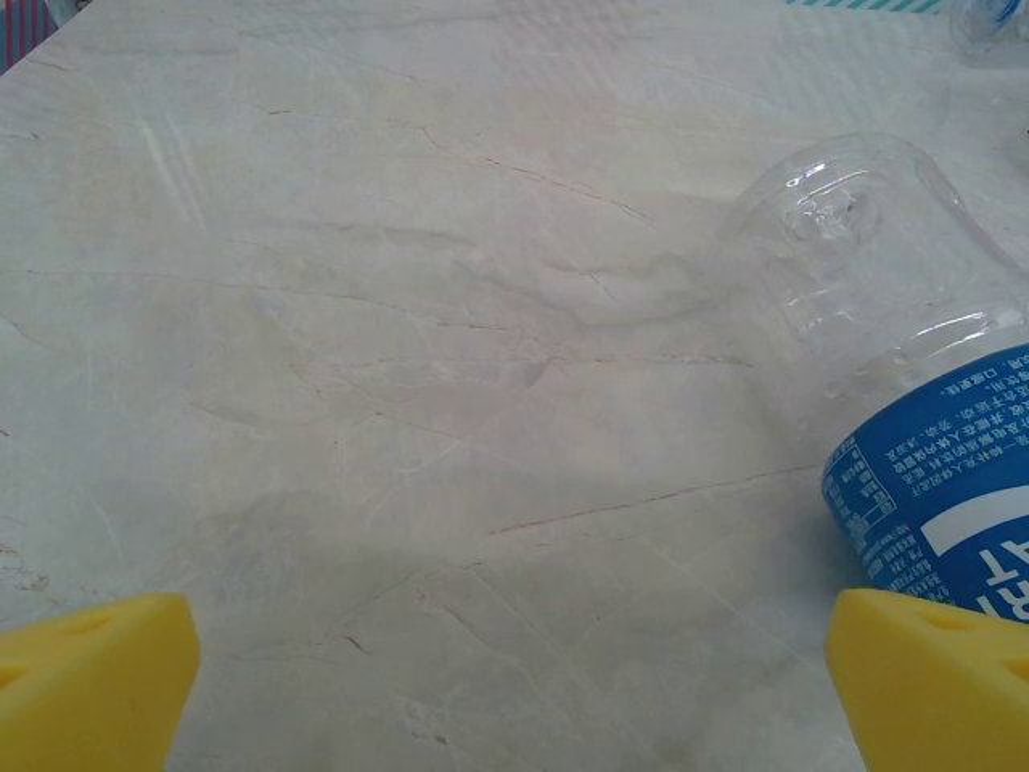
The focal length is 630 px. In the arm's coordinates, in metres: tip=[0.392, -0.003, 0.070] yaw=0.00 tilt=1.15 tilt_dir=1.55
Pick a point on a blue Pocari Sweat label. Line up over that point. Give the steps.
Blue Pocari Sweat label: at (926, 486)
Where the gripper would land: (498, 712)
Error right in the picture ≈ 0.078 m
Error up in the picture ≈ 0.027 m
Picture right, in the arm's axes = (cos(yaw), sin(yaw)) = (cos(0.00), sin(0.00)) = (1.000, 0.000)
Picture up, in the arm's axes = (-sin(yaw), cos(yaw)) = (0.000, 1.000)
Move = error right × picture right + error up × picture up = 0.078 × (1.000, 0.000) + 0.027 × (0.000, 1.000) = (0.078, 0.027) m
New position = tip + move = (0.392, -0.003) + (0.078, 0.027) = (0.470, 0.024) m
Distance to move = √(0.078² + 0.027²) = 0.083 m
Lined up already (within 0.02 m)? 0.083 ≥ 0.02, so no
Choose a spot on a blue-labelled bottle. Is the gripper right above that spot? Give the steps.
Blue-labelled bottle: at (877, 309)
Where the gripper would land: (498, 712)
Error right in the picture ≈ 0.098 m
Error up in the picture ≈ 0.088 m
Picture right, in the arm's axes = (cos(yaw), sin(yaw)) = (cos(0.00), sin(0.00)) = (1.000, 0.000)
Picture up, in the arm's axes = (-sin(yaw), cos(yaw)) = (0.000, 1.000)
Move = error right × picture right + error up × picture up = 0.098 × (1.000, 0.000) + 0.088 × (0.000, 1.000) = (0.098, 0.088) m
New position = tip + move = (0.392, -0.003) + (0.098, 0.088) = (0.490, 0.085) m
Distance to move = √(0.098² + 0.088²) = 0.132 m
Lined up (within 0.02 m)? 0.132 ≥ 0.02, so no
